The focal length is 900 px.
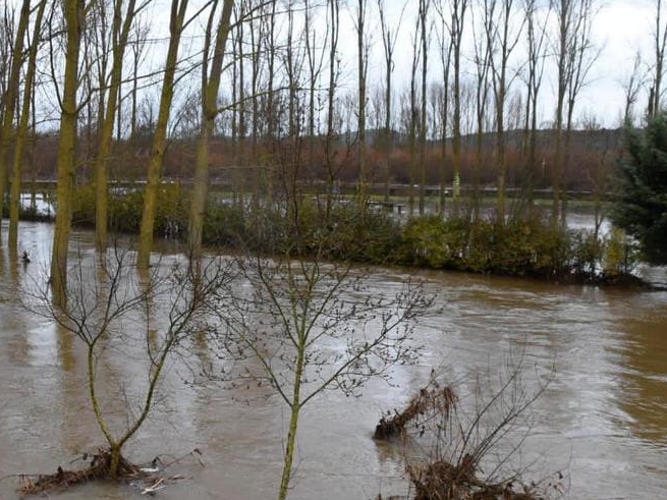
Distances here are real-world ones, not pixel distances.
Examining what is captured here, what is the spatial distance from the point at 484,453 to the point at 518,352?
606cm

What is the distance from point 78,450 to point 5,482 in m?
0.99

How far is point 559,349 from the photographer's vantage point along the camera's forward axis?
14.6 m

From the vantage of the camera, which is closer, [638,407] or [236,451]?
[236,451]

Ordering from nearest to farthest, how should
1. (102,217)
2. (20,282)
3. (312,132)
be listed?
(312,132) < (20,282) < (102,217)

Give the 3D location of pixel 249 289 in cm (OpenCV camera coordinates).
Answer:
(-185, 88, 1978)

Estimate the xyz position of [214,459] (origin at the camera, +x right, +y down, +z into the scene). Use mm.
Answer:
(-1171, 2060, 8704)

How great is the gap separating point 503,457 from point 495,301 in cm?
1060

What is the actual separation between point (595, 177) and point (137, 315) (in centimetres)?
2890

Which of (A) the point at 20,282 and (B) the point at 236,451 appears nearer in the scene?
(B) the point at 236,451

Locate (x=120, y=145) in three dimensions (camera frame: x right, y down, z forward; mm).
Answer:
(-8883, -4369, 37198)

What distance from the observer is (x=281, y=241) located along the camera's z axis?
7.28m

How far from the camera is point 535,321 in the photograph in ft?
56.3

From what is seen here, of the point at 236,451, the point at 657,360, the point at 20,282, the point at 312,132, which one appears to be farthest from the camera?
the point at 20,282

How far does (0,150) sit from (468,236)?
42.4ft

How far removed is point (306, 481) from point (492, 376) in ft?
16.2

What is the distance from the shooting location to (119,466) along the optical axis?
7.96m

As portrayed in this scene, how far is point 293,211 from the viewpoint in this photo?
6337 millimetres

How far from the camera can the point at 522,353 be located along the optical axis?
14.0 meters

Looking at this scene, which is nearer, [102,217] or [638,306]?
[638,306]

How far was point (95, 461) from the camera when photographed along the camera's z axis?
7947 mm

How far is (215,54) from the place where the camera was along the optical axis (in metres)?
18.5

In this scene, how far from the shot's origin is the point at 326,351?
13282 mm
